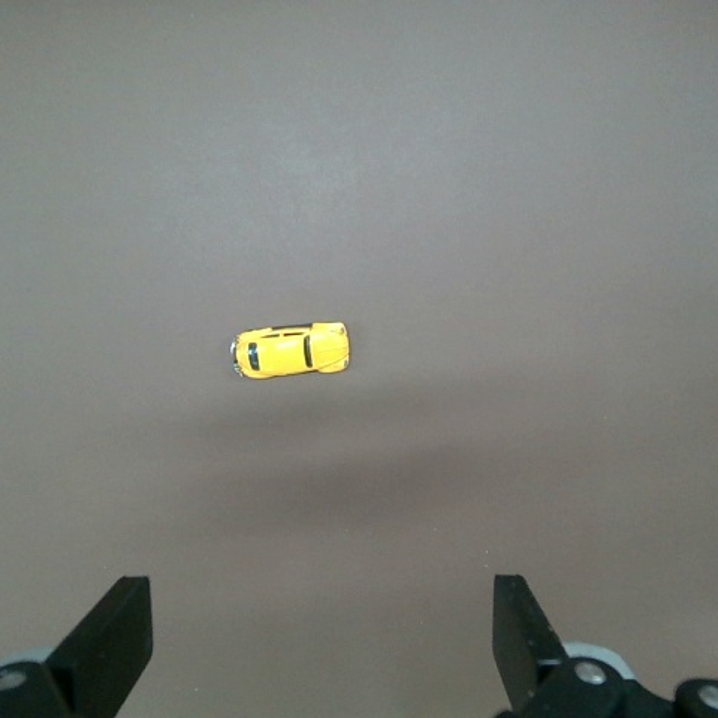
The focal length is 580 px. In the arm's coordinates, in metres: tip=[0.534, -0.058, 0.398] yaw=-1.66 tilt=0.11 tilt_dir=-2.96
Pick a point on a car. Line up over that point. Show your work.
Car: pixel (287, 350)
Spot straight below the gripper: (337, 353)
Gap right in the picture ≈ -0.046 m
Gap up in the picture ≈ 0.005 m
Picture right, in the arm's axes = (cos(yaw), sin(yaw)) = (cos(-1.66), sin(-1.66)) = (-0.089, -0.996)
Picture up, in the arm's axes = (-sin(yaw), cos(yaw)) = (0.996, -0.089)
Move = gap right · picture right + gap up · picture up = -0.046 · (-0.089, -0.996) + 0.005 · (0.996, -0.089) = (0.009, 0.045) m
Target = tip + move = (0.534, -0.058) + (0.009, 0.045) = (0.543, -0.013) m
Length of the move = √(0.009² + 0.045²) = 0.046 m
Lined up to begin with (within 0.02 m)? 0.046 ≥ 0.02, so no
